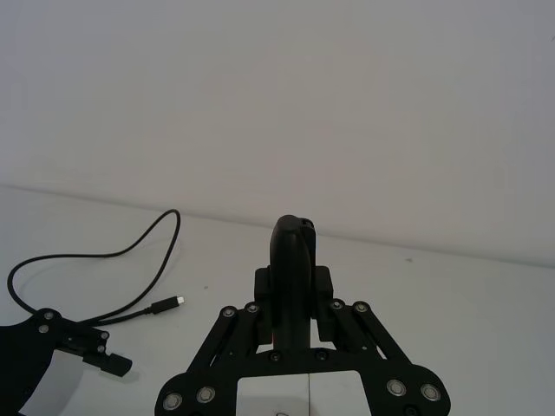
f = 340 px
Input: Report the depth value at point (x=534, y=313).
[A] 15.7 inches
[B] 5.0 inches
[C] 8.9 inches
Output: [A] 15.7 inches
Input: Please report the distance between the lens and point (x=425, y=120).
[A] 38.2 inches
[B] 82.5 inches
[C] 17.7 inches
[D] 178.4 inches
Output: [C] 17.7 inches
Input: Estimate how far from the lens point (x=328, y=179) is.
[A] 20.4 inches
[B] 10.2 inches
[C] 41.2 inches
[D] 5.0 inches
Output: [A] 20.4 inches
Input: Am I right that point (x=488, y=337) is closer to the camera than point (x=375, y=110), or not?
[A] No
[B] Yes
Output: [B] Yes
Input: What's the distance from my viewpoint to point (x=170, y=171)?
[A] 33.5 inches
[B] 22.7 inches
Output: [B] 22.7 inches
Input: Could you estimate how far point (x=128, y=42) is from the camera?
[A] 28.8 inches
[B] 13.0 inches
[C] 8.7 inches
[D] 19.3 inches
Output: [D] 19.3 inches
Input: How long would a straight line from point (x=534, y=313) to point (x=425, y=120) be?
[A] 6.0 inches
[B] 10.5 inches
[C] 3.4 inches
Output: [B] 10.5 inches
